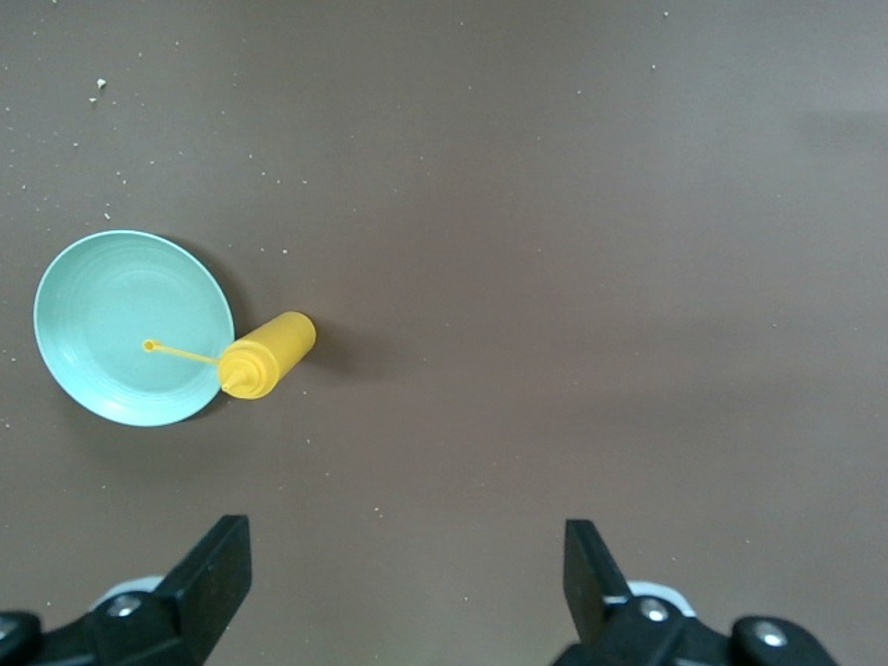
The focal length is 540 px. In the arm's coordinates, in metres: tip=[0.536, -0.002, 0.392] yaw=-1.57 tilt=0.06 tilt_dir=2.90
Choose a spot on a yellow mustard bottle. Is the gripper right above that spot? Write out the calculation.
Yellow mustard bottle: pixel (257, 360)
Spot straight below the gripper: (439, 326)
Offset right in the picture ≈ -0.135 m
Offset up in the picture ≈ -0.002 m
Picture right, in the arm's axes = (cos(yaw), sin(yaw)) = (cos(-1.57), sin(-1.57)) = (0.001, -1.000)
Picture up, in the arm's axes = (-sin(yaw), cos(yaw)) = (1.000, 0.001)
Move = offset right × picture right + offset up × picture up = -0.135 × (0.001, -1.000) + (-0.002) × (1.000, 0.001) = (-0.002, 0.135) m
Goal = tip + move = (0.536, -0.002) + (-0.002, 0.135) = (0.534, 0.133) m
Distance to move = √((-0.002)² + 0.135²) = 0.135 m
Lined up (within 0.02 m)? 0.135 ≥ 0.02, so no
